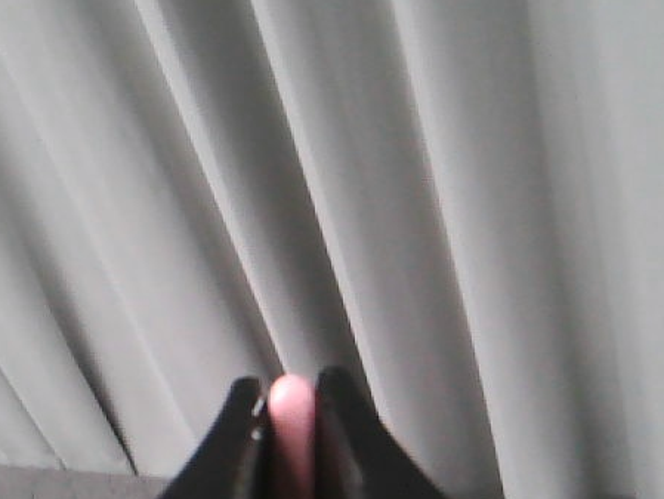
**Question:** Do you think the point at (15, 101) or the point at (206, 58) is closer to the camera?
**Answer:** point at (206, 58)

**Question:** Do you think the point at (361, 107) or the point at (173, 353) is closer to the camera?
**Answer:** point at (361, 107)

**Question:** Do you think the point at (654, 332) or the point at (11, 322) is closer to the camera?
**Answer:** point at (654, 332)

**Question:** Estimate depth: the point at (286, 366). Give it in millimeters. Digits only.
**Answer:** 570

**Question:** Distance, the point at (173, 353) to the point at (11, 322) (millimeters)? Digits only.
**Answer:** 176

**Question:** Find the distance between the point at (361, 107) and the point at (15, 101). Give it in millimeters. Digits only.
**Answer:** 287

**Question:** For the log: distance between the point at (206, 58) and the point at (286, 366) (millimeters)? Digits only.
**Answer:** 241

